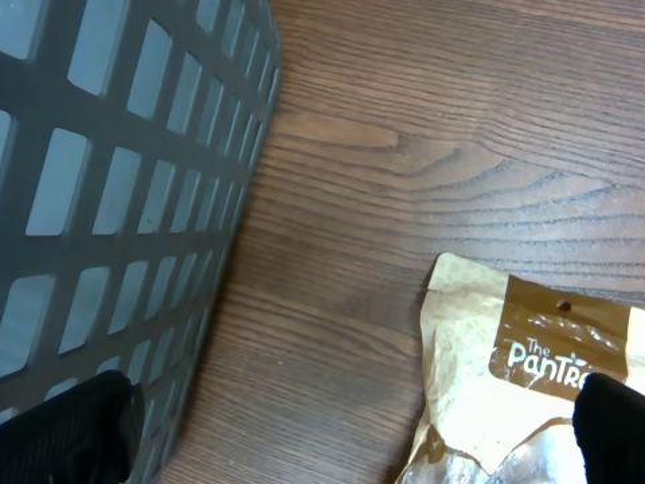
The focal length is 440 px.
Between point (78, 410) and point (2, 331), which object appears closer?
point (78, 410)

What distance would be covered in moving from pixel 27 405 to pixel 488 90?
27.0 cm

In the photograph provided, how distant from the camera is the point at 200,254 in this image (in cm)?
23.4

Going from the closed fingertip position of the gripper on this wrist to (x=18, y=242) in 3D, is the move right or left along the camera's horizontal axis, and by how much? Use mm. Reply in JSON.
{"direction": "left", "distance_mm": 75}

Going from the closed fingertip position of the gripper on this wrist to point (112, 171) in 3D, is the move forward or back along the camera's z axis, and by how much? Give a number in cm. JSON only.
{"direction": "forward", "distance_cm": 3.7}

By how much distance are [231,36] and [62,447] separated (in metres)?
0.161

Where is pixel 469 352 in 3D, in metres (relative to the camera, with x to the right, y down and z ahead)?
(0.082, 0.062, 0.238)

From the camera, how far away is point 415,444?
25.5 centimetres

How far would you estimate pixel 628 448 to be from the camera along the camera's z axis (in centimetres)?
7.4

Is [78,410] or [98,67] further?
[98,67]

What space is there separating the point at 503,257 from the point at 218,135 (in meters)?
0.180

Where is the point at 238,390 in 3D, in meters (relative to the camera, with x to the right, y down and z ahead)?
(-0.057, 0.101, 0.298)

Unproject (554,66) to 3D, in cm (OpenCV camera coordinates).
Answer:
(14.1, -10.7, 25.7)

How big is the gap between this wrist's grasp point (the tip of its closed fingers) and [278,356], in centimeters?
20.4

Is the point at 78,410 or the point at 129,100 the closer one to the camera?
the point at 78,410

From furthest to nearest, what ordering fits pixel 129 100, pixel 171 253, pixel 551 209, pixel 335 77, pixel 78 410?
pixel 335 77, pixel 551 209, pixel 171 253, pixel 129 100, pixel 78 410

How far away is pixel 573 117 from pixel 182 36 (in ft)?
0.741

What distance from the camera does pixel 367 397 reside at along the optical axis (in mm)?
281

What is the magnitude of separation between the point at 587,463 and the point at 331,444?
22.3 centimetres

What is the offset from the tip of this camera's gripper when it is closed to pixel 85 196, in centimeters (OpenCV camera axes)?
(-6.9, -4.6, 2.8)

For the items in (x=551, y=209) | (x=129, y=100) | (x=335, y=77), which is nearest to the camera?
(x=129, y=100)

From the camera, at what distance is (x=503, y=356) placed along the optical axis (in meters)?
0.234

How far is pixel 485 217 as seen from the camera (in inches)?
10.44

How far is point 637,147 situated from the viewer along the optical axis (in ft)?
0.812

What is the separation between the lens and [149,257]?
0.174 meters

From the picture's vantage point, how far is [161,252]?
0.603 ft

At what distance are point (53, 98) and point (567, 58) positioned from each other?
0.271 meters
